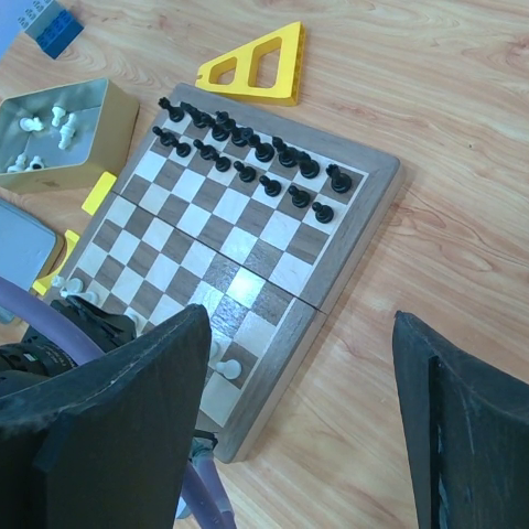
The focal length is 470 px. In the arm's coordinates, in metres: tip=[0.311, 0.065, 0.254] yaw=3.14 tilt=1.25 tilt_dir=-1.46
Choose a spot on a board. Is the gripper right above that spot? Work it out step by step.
Board: at (191, 239)
Going straight down, the gripper lands at: (417, 387)
Offset right in the image ≈ -0.200 m
Offset up in the image ≈ 0.143 m
Image right, in the arm's axes = (cos(yaw), sin(yaw)) = (cos(3.14), sin(3.14)) = (-1.000, 0.002)
Image up, in the arm's axes = (-sin(yaw), cos(yaw)) = (-0.002, -1.000)
Move = offset right * image right + offset up * image up = -0.200 * (-1.000, 0.002) + 0.143 * (-0.002, -1.000) = (0.200, -0.143) m
Goal = tip + move = (0.311, 0.065) + (0.200, -0.143) = (0.511, -0.078) m
Distance to move = sqrt(0.200^2 + (-0.143)^2) = 0.246 m
Lined up (within 0.02 m)? 0.246 >= 0.02, so no
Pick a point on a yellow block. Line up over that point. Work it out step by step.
Yellow block: at (243, 60)
Going straight down, the gripper lands at: (417, 387)
Offset right in the image ≈ -0.159 m
Offset up in the image ≈ 0.351 m
Image right, in the arm's axes = (cos(yaw), sin(yaw)) = (cos(3.14), sin(3.14)) = (-1.000, 0.002)
Image up, in the arm's axes = (-sin(yaw), cos(yaw)) = (-0.002, -1.000)
Move = offset right * image right + offset up * image up = -0.159 * (-1.000, 0.002) + 0.351 * (-0.002, -1.000) = (0.158, -0.351) m
Goal = tip + move = (0.311, 0.065) + (0.158, -0.351) = (0.469, -0.286) m
Distance to move = sqrt(0.158^2 + (-0.351)^2) = 0.385 m
Lined up to begin with (within 0.02 m)? 0.385 >= 0.02, so no
